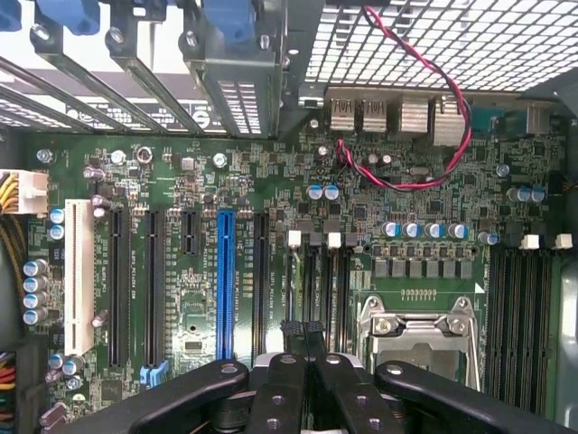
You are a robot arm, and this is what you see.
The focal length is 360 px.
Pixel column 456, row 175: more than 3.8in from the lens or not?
Yep
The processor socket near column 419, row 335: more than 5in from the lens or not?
Yep
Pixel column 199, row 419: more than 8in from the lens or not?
Nope
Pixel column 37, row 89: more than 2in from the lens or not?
Yep
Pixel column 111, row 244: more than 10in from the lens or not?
Nope
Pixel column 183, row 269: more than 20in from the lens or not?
Nope
